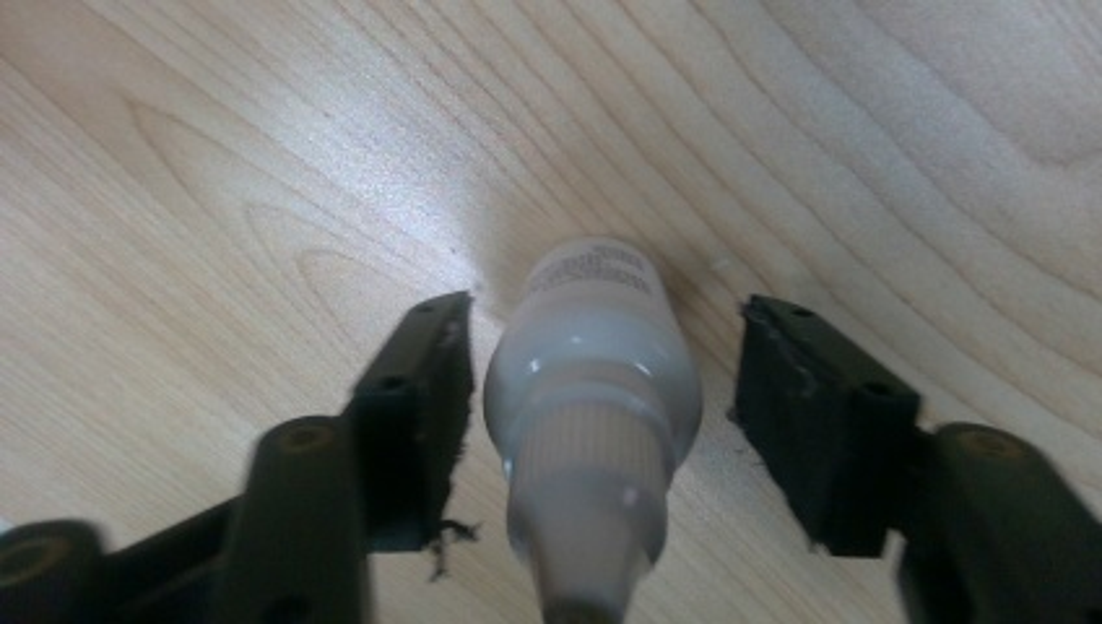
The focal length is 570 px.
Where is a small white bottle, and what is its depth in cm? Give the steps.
Pixel: (591, 378)
Endpoints: (489, 430), (697, 430)
Size in the image = 697 - 489 = 208 px
Actual size ≈ 2.8 cm
Depth = focal length × actual size / size in the image = 570 × 2.8 / 208 = 7.7 cm
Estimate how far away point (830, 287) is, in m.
0.12
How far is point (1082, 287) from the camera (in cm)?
11.6
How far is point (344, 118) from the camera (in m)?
0.12
